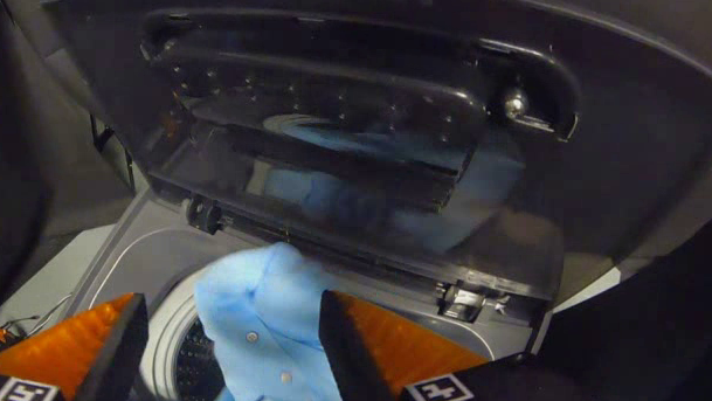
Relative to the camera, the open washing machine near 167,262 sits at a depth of 30.4 cm.
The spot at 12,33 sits 50.9 cm from the camera.
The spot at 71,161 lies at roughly 92.7 cm from the camera.
